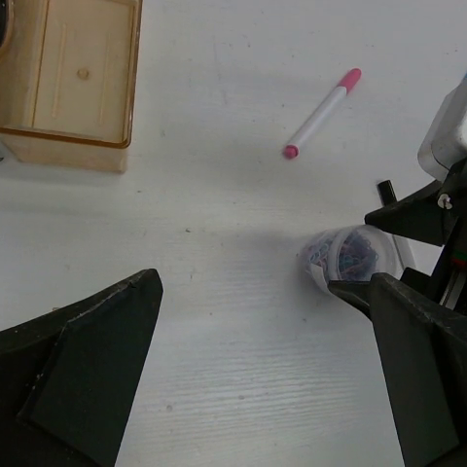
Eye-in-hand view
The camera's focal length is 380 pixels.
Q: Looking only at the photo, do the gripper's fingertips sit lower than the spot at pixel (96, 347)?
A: No.
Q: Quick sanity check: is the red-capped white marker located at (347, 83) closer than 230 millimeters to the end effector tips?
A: No.
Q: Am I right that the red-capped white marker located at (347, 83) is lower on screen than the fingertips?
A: No.
